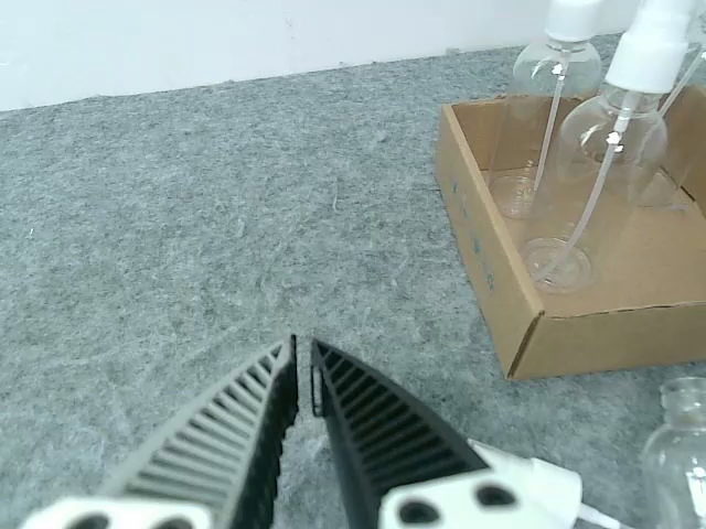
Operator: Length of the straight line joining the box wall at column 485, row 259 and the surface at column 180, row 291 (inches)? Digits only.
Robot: 6.3
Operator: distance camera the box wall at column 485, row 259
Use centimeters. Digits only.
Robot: 23.5
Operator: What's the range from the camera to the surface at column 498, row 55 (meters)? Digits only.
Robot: 0.440
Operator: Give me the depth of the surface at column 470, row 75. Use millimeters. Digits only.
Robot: 417
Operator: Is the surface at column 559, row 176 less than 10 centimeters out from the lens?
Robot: no
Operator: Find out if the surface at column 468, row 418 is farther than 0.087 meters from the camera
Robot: yes
